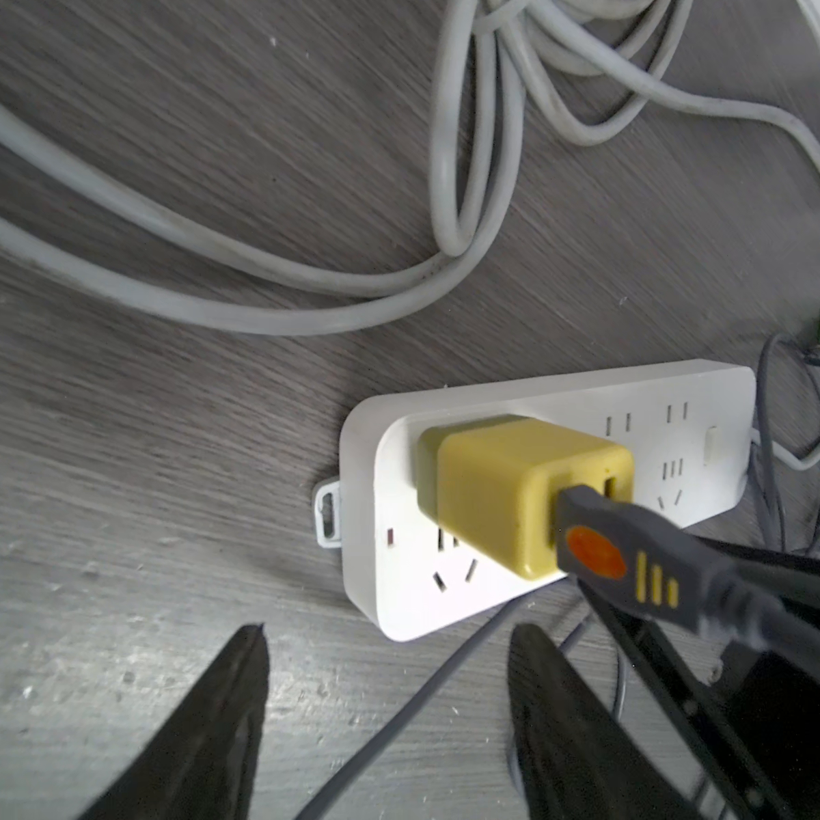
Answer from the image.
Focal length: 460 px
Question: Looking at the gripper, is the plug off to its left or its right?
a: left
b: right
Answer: b

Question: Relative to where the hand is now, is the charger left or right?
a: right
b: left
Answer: a

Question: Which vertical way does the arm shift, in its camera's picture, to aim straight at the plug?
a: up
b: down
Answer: a

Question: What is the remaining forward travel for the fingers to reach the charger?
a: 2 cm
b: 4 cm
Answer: a

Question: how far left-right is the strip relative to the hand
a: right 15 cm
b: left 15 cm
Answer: a

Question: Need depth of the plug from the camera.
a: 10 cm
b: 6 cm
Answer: a

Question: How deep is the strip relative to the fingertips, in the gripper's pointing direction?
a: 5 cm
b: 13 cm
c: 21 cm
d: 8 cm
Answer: b

